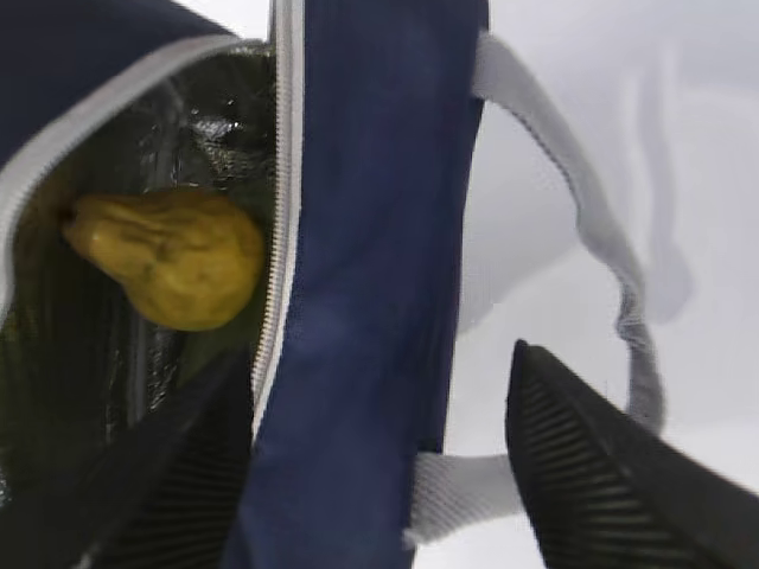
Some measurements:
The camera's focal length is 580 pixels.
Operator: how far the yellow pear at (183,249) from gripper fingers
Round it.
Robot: roughly 13 cm
